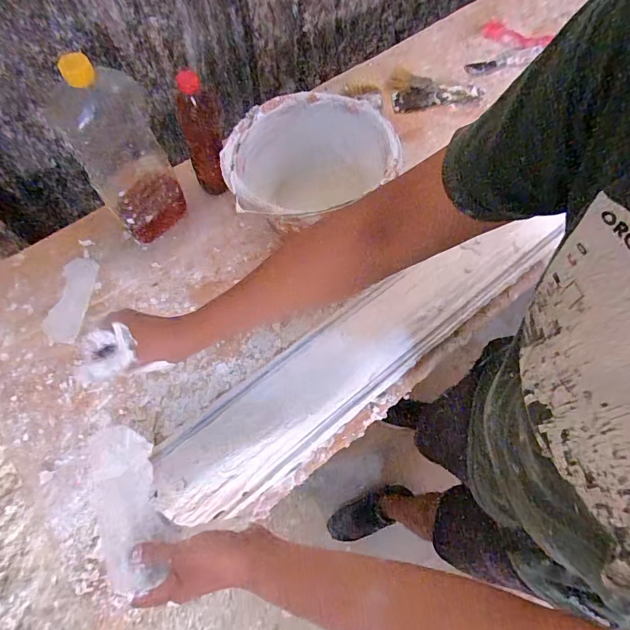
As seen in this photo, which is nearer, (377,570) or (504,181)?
(504,181)

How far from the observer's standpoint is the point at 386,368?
60.9 cm

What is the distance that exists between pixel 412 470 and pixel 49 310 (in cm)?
116.2

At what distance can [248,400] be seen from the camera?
57.7cm

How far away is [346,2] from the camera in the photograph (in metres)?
1.332

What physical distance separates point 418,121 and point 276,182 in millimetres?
355

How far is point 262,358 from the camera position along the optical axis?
2.142 ft

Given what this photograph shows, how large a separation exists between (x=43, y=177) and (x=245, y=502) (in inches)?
44.63

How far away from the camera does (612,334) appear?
0.233m

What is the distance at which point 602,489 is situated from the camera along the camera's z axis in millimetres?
267

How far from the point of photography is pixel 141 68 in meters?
1.140

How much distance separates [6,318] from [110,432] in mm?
355

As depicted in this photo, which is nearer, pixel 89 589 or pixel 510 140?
pixel 510 140

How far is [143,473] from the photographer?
1.520 feet

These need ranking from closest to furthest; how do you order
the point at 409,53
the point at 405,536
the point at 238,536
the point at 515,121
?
the point at 515,121 → the point at 238,536 → the point at 409,53 → the point at 405,536

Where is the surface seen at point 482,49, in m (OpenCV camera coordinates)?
(0.380, -0.604, 0.931)

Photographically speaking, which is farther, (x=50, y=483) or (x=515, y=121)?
(x=50, y=483)

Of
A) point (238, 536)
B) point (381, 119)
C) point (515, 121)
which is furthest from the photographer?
point (381, 119)

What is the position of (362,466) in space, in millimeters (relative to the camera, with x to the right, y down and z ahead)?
(159, 507, 1385)

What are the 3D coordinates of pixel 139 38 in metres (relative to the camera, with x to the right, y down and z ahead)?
(-0.467, -0.734, 1.076)

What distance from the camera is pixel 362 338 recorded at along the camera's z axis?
62.9 centimetres

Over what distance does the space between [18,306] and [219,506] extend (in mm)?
472

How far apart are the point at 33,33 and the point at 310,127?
73.3 centimetres
